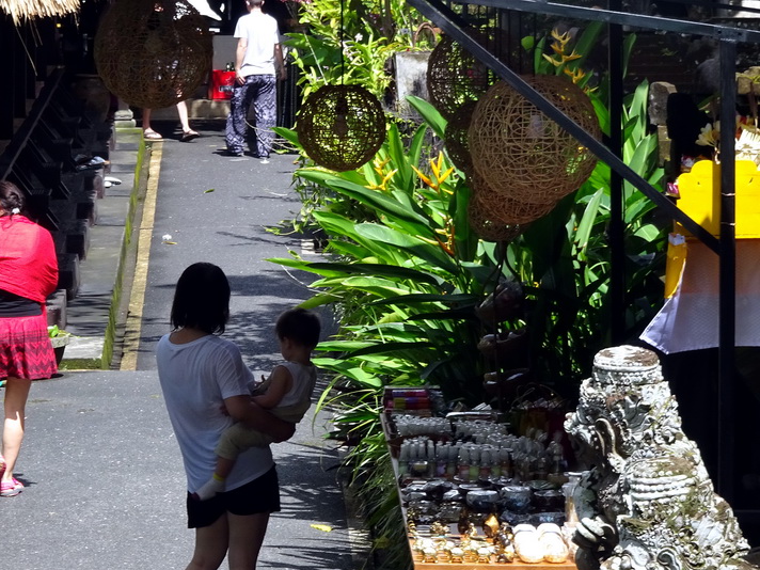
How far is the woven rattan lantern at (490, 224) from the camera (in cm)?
1382.8
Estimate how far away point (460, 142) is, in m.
14.016
